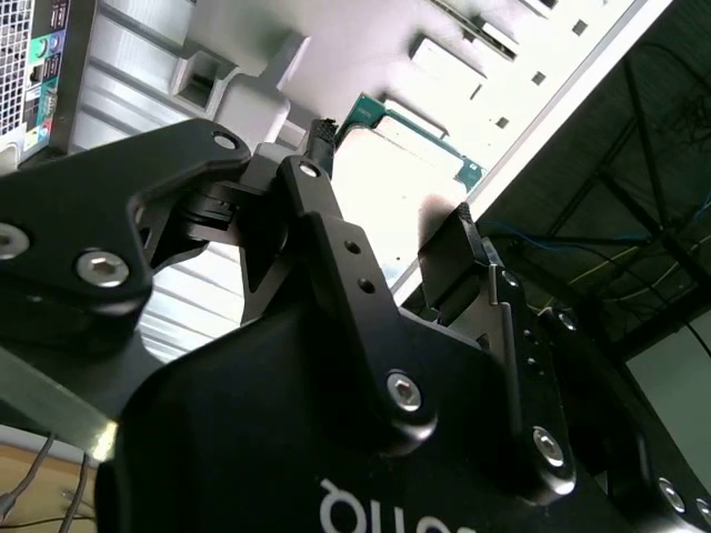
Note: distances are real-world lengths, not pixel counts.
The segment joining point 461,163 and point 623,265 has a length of 1556 millimeters.
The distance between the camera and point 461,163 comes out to 140 millimeters.
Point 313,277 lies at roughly 87 millimeters from the camera.
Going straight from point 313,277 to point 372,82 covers 276 millimeters.
